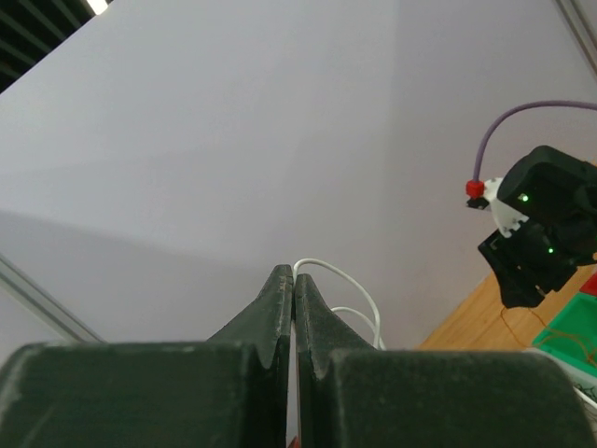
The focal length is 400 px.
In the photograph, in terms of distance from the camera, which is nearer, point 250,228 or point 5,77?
point 250,228

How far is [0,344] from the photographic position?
0.710 meters

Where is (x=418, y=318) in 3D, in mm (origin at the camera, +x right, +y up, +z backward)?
(275, -217, -922)

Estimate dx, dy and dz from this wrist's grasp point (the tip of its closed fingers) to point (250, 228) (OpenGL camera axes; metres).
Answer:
(-0.094, 0.012, -0.656)

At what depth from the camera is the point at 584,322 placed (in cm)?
64.9

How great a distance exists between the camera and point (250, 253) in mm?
812

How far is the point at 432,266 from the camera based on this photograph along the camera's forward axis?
91.2 centimetres

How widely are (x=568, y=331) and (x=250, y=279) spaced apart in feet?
1.854

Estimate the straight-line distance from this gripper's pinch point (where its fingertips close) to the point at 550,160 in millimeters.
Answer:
357

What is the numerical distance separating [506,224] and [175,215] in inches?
22.13

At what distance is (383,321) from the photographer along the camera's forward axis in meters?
0.902

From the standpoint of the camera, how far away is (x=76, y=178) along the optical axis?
722mm

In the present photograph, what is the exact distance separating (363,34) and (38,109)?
2.034ft

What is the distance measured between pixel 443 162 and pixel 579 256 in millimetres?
479

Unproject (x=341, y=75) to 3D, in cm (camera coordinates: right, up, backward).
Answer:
(8.7, 29.7, -80.7)

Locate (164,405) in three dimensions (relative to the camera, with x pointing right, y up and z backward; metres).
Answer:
(-0.010, -0.014, -0.031)

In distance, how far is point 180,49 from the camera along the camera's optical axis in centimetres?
73.4

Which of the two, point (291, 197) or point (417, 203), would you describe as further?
point (417, 203)

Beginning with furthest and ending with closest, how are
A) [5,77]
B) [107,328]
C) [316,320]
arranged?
[5,77] > [107,328] > [316,320]

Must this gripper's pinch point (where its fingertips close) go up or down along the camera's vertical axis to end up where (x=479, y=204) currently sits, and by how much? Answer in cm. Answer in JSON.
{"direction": "up", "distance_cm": 4.5}

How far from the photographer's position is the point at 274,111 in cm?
78.7

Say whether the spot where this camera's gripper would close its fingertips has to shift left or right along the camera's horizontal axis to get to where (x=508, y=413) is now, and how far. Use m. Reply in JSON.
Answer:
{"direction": "right", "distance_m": 0.018}

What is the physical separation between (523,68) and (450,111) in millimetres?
208

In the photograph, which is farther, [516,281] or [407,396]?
[516,281]

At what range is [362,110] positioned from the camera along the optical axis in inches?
32.55

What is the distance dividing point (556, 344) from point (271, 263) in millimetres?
515

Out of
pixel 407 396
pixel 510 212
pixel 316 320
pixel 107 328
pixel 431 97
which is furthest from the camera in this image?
pixel 431 97
